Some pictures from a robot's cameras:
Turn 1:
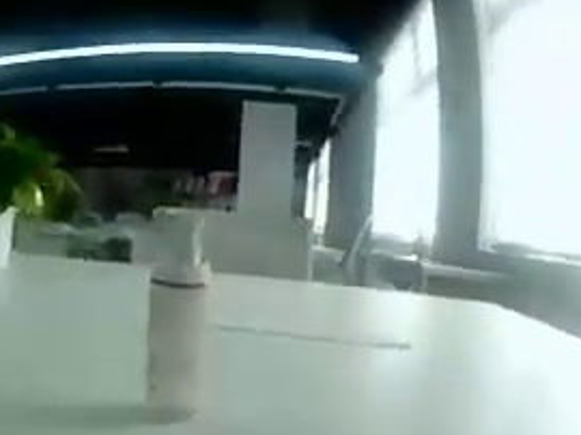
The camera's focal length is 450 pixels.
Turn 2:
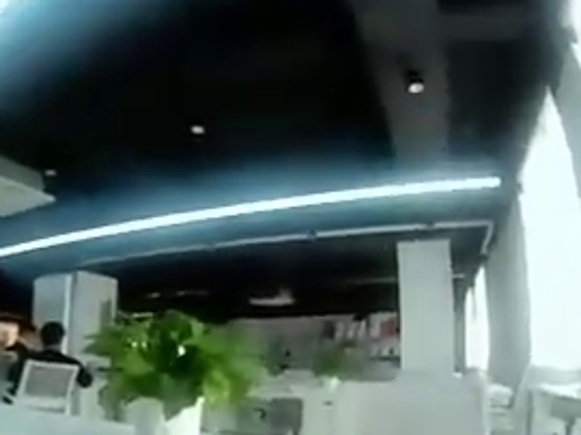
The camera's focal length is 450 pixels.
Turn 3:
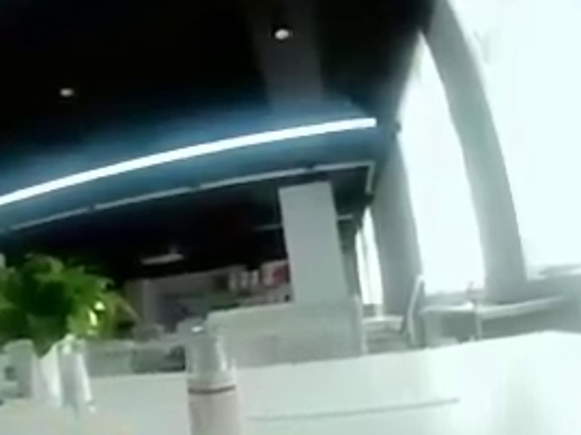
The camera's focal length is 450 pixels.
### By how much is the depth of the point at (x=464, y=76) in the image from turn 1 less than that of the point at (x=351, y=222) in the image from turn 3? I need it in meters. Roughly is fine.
3.2 m

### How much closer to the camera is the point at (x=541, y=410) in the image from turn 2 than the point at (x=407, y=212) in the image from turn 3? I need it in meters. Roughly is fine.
2.2 m

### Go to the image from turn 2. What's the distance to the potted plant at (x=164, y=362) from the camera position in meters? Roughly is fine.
0.8 m

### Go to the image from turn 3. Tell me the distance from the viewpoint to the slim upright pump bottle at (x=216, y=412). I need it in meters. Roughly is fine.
0.3 m

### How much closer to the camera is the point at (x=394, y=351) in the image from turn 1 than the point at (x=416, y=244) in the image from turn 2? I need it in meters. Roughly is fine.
4.4 m

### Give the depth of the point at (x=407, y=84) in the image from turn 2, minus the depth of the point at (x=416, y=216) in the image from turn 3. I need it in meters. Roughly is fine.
-1.2 m

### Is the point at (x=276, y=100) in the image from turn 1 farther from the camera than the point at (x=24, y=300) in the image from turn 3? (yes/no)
yes

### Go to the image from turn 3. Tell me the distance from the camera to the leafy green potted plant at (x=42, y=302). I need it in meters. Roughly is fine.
0.8 m

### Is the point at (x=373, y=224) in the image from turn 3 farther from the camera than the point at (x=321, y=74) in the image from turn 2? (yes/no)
yes

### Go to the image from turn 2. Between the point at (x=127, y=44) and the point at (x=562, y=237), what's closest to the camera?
the point at (x=127, y=44)

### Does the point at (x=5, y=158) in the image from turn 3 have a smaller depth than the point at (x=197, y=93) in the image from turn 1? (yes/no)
yes

